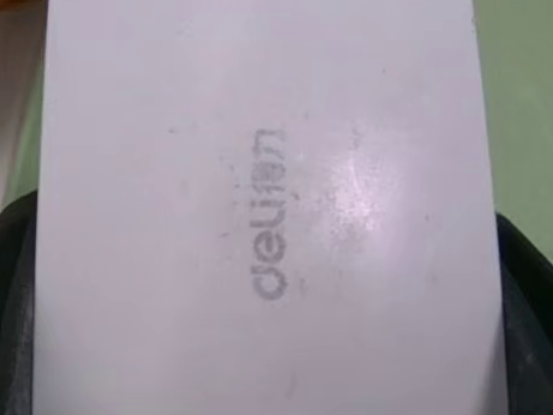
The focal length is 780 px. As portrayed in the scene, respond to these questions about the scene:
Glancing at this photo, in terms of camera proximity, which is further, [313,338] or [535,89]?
[535,89]

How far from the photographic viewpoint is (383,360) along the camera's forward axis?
0.107 metres

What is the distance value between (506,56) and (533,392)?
159mm

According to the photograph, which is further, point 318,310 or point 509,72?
point 509,72

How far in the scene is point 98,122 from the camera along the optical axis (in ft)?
0.373

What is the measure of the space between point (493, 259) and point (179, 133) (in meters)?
0.048

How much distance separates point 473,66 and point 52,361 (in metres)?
0.075

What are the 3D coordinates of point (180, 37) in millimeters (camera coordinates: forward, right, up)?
(118, -15, 26)

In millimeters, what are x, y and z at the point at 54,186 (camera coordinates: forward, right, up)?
(111, -33, 3)

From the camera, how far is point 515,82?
0.236 metres

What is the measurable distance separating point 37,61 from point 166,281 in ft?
0.506

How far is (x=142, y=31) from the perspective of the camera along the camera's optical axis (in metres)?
0.118

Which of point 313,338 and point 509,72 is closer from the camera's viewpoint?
point 313,338

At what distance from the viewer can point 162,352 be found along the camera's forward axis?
0.105m

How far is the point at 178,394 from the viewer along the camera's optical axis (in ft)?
0.341

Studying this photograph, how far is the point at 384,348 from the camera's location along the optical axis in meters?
0.107

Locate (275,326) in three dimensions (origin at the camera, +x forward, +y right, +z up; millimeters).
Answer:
(107, 0, -16)

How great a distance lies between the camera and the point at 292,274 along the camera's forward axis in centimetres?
10.9

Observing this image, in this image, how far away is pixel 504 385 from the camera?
107 millimetres

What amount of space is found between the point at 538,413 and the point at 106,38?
3.13 inches

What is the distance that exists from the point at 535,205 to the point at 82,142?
15.1 centimetres
